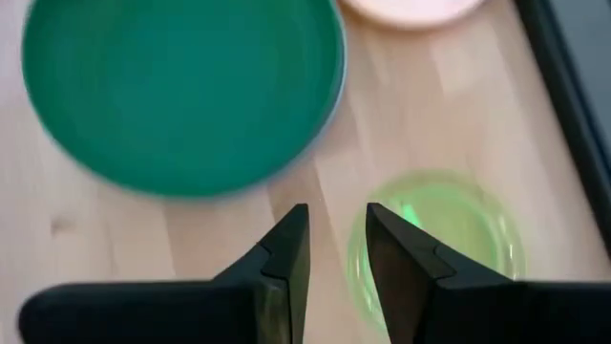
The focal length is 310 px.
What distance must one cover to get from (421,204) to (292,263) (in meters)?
0.237

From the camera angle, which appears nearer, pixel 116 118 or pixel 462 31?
pixel 116 118

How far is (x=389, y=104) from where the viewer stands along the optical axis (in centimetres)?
29.1

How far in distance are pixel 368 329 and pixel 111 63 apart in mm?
317

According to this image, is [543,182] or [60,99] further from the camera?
[543,182]

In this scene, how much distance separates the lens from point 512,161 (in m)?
0.288

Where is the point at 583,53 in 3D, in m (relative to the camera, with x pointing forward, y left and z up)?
(0.299, -0.271, 0.116)

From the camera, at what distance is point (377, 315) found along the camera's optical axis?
0.264m

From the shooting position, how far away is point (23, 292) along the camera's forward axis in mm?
254

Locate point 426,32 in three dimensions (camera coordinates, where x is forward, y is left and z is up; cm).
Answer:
(30.4, -11.9, 13.9)

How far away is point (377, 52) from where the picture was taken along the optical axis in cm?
29.8

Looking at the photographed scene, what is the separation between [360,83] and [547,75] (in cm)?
18.4

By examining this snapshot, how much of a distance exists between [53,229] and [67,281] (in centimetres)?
4.5

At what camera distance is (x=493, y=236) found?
0.909 feet

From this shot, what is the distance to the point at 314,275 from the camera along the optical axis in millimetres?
266

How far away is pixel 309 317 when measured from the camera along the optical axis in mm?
261

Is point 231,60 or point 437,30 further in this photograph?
point 437,30

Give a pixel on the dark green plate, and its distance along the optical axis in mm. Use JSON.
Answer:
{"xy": [181, 91], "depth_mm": 265}
